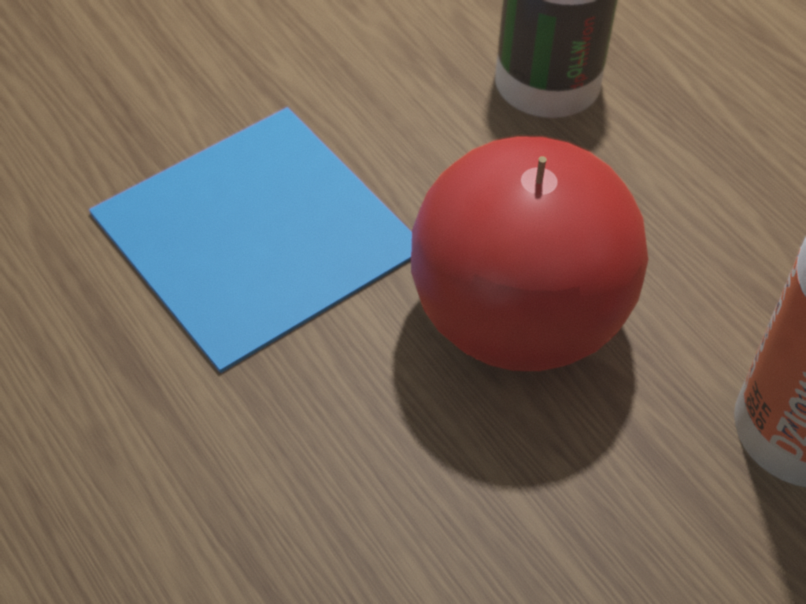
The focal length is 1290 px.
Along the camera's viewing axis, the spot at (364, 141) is 20.8 inches out.
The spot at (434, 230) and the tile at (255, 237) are 3.8 inches apart.
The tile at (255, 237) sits 19.4 inches from the camera.
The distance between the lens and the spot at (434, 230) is 16.7 inches.
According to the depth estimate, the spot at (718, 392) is 18.0 inches from the camera.
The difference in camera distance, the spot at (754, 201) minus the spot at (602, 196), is 3.7 inches.
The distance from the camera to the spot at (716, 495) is 17.1 inches.
